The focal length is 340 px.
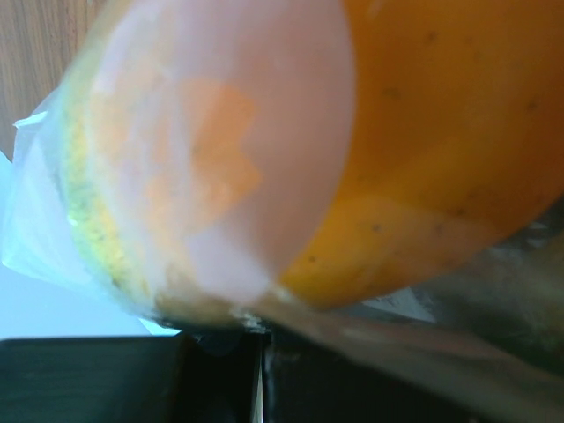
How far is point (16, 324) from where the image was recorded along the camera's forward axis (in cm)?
31.8

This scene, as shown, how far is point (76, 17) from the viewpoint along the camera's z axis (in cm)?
13.0

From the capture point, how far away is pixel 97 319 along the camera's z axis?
35.1 centimetres

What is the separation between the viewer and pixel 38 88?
19.0 centimetres

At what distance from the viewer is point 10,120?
10.00 inches

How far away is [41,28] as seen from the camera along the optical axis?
15.0 centimetres

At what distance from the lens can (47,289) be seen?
1.110 ft

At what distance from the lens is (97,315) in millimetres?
354

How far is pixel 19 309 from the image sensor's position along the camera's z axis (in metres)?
0.32
